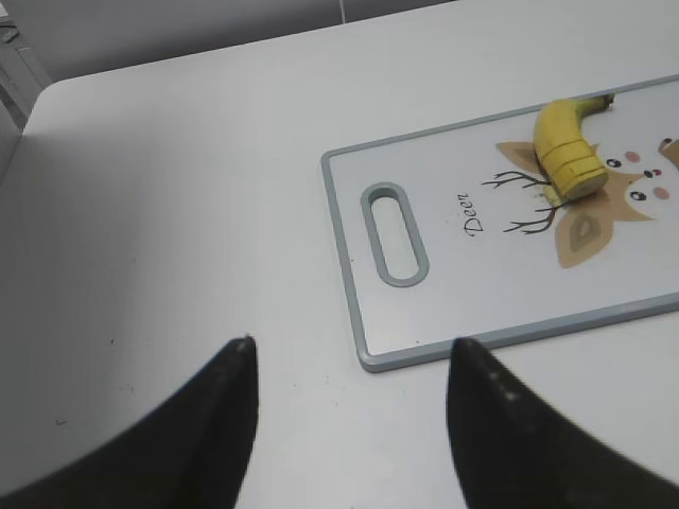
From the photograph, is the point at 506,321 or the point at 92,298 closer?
the point at 506,321

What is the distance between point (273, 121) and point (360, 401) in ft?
1.019

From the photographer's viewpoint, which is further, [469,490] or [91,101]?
[91,101]

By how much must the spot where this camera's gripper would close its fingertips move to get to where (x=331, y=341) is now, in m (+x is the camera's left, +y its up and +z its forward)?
(0.011, -0.041, 0.252)

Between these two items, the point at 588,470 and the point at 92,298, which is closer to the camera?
the point at 588,470

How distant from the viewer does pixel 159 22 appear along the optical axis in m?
0.629

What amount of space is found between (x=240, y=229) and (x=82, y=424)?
185 millimetres

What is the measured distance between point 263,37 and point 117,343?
1.443ft

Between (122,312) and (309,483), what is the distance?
19.8 cm

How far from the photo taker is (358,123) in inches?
20.46

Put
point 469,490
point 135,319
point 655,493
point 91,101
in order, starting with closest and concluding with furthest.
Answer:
point 655,493 → point 469,490 → point 135,319 → point 91,101

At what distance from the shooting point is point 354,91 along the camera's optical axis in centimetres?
55.3

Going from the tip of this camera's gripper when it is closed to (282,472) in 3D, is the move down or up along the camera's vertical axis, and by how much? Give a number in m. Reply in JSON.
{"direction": "down", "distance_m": 0.110}

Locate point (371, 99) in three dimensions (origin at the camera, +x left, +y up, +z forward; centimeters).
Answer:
(-3.0, 14.6, 54.2)

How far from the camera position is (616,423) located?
319mm

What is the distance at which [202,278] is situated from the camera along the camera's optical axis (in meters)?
0.419

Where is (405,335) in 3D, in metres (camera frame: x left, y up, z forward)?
(-0.044, -0.067, 0.364)

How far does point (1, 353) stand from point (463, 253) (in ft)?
1.172

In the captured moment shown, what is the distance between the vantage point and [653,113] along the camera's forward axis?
47.2 cm

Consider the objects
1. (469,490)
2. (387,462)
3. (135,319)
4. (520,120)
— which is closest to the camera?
(469,490)

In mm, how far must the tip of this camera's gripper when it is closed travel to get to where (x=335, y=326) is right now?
262

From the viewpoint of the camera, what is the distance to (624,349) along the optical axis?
1.144ft

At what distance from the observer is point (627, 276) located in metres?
0.375

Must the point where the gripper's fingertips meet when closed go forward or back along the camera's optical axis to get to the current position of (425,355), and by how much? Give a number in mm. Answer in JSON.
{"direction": "forward", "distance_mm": 233}

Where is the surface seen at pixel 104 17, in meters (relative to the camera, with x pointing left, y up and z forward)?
(0.278, 0.259, 0.613)

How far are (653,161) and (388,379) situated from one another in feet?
0.952

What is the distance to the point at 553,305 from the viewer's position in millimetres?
366
